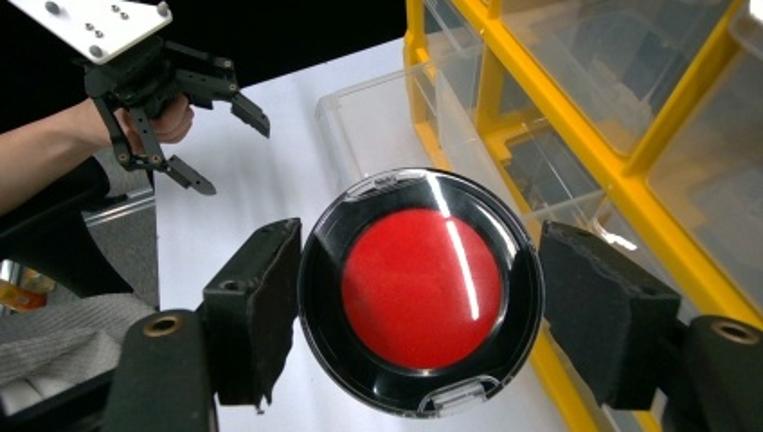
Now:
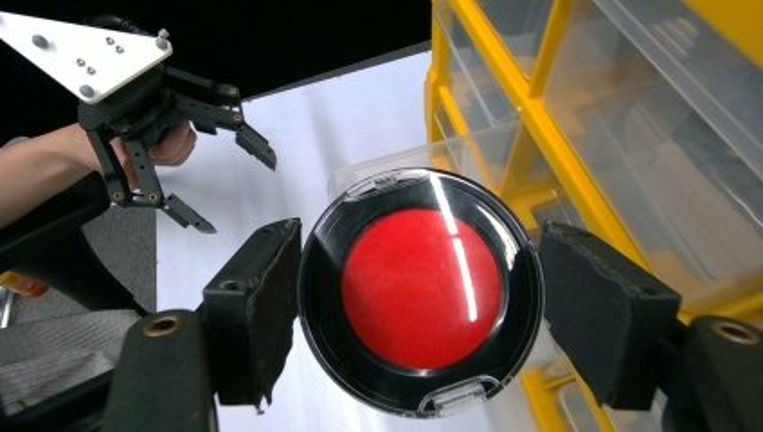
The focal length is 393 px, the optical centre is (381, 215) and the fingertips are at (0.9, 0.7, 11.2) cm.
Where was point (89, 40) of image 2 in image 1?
[96, 7]
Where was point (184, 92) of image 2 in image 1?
[182, 65]
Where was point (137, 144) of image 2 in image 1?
[140, 111]
